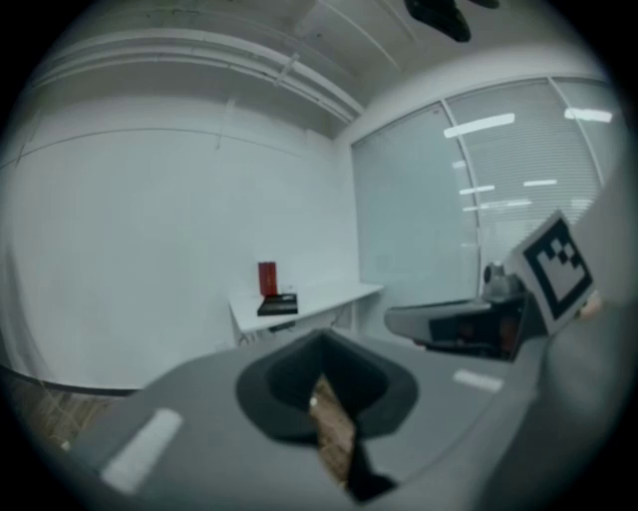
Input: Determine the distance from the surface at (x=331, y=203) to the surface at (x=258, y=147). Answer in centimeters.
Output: about 98.4 cm
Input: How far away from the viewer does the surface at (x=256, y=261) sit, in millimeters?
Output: about 1198 mm
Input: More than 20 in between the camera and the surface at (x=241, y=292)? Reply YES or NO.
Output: YES
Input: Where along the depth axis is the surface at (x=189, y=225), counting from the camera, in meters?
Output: about 0.878 m
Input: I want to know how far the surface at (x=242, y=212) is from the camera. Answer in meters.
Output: about 1.126 m
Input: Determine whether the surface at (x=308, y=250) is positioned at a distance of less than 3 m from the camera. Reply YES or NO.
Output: YES
